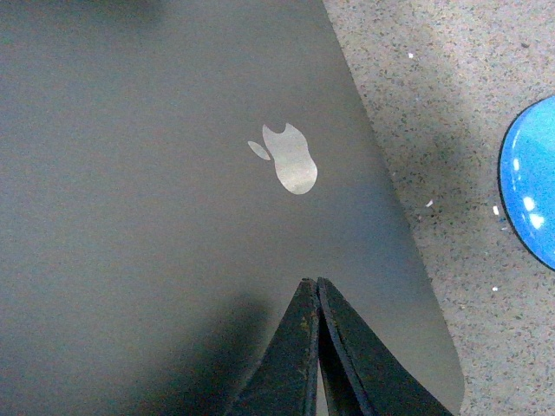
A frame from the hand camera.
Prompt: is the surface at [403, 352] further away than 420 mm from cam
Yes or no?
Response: no

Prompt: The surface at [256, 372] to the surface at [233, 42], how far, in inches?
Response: ~7.9 in

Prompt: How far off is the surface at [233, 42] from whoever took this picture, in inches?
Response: ~8.3 in

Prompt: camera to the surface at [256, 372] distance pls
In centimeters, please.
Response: ~6.5 cm

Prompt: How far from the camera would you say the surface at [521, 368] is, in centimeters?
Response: ~22.5 cm

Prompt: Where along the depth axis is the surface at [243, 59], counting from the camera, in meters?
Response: ~0.210 m

